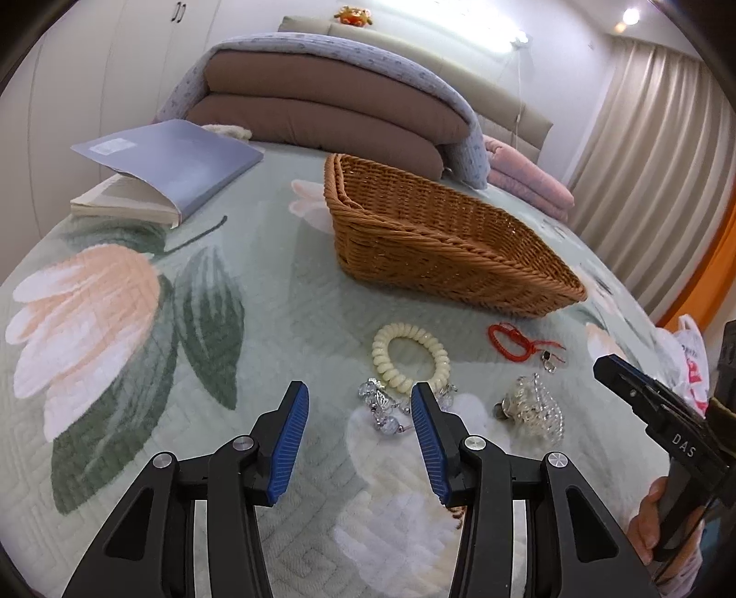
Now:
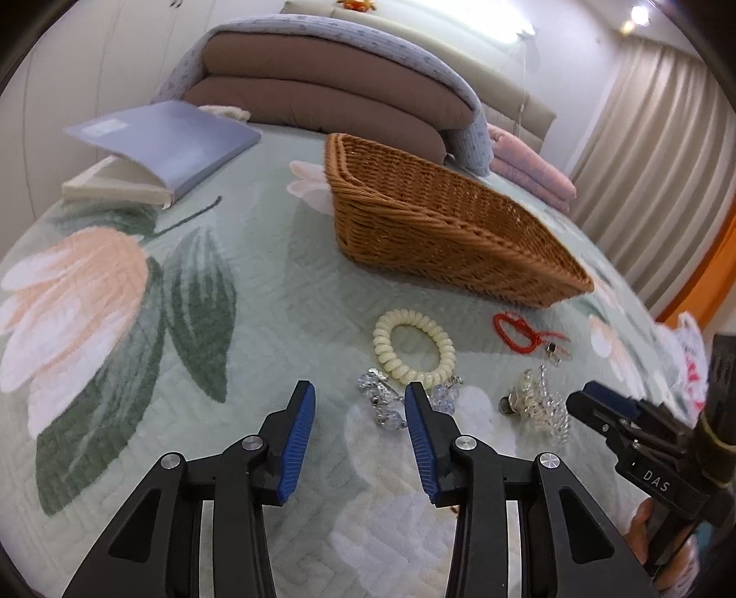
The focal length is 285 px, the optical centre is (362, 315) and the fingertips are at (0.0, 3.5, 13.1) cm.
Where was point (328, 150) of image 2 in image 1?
[327, 172]
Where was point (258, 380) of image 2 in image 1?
[264, 389]
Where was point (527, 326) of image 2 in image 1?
[521, 335]
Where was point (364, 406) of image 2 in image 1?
[363, 413]
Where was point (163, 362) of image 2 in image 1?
[177, 372]
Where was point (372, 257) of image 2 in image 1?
[371, 274]
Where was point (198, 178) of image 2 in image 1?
[203, 198]
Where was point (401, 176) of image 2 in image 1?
[399, 194]
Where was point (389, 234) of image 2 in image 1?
[386, 252]
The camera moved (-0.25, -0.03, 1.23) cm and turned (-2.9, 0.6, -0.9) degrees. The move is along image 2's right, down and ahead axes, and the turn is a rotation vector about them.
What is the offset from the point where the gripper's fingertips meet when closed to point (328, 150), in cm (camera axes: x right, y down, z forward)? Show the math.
Same point in image 1: (327, 172)
Lens distortion: too large to triangulate
Depth by eye ~ 19.5 cm
Right of the camera ~ -2.6 cm
Down from the camera ~ -12.9 cm
Offset = (right, down, depth) - fingertips = (-2.6, -12.9, 19.5) - (0.0, 3.5, 13.1) = (-2.6, -16.4, 6.4) cm
Between the fingers? no
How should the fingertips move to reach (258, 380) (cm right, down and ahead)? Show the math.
Same point in image 1: (264, 389)
Lens distortion: small
Corrected for the turn = (264, 389) rotated by (2.9, -0.6, 0.9) degrees = (261, 372)
Disparity in y = 372 - 380 = -8 px, too small to triangulate
Depth by eye ~ 12.6 cm
Right of the camera ~ -4.9 cm
Down from the camera ~ 3.1 cm
Offset = (right, down, depth) - fingertips = (-4.9, 3.1, 12.6) - (0.0, 3.5, 13.1) = (-4.9, -0.4, -0.5) cm
Between the fingers? maybe
